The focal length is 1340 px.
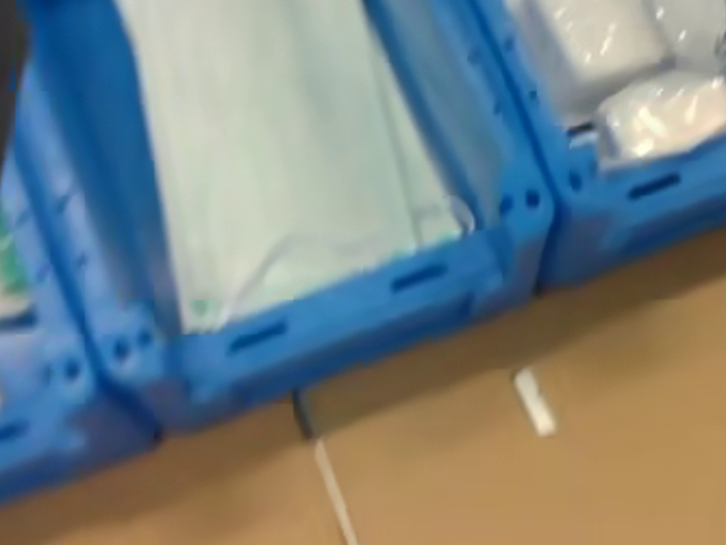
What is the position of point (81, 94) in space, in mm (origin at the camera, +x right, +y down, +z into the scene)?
(-114, -73, 550)

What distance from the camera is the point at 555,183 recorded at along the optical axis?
16.47 inches

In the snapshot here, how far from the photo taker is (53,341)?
41.0 cm

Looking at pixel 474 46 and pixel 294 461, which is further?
pixel 294 461

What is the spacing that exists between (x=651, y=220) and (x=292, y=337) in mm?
133

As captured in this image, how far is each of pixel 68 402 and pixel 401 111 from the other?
19.2cm

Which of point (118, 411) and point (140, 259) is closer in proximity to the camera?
point (118, 411)

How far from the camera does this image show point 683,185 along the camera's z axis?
0.47m

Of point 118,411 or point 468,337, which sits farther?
point 468,337

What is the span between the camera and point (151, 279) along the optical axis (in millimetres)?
517

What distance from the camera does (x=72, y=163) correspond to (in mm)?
432

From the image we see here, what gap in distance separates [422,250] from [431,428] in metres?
0.07

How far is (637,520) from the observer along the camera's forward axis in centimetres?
47.4

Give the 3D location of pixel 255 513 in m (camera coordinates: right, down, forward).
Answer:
(-0.038, 0.087, 0.493)

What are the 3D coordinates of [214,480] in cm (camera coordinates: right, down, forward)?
(-5.4, 7.6, 50.1)

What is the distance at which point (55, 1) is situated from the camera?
0.57 metres

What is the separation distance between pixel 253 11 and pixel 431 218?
11.6 cm

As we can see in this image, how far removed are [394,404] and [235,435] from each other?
60mm

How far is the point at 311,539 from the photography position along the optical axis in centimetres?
48.5

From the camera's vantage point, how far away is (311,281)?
50.6 centimetres

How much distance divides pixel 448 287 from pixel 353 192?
0.251ft
